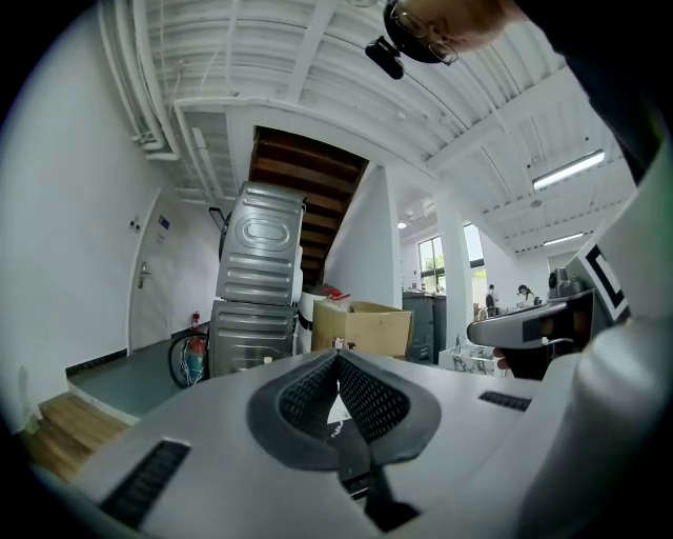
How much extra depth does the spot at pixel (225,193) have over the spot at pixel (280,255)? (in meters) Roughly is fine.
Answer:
About 1.1 meters.
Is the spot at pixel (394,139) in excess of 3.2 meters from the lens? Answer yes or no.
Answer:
No.
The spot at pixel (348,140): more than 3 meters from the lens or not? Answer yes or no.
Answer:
No.
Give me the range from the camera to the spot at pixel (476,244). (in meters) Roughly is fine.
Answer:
About 5.0 meters.
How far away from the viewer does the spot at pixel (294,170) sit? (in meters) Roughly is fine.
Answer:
About 1.6 meters.
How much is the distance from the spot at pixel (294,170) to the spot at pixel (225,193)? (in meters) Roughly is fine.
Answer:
About 1.4 meters.
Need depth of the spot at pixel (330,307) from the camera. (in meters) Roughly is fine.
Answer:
About 1.0 meters.
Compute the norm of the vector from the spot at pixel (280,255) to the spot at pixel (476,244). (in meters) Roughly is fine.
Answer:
About 7.1 meters.
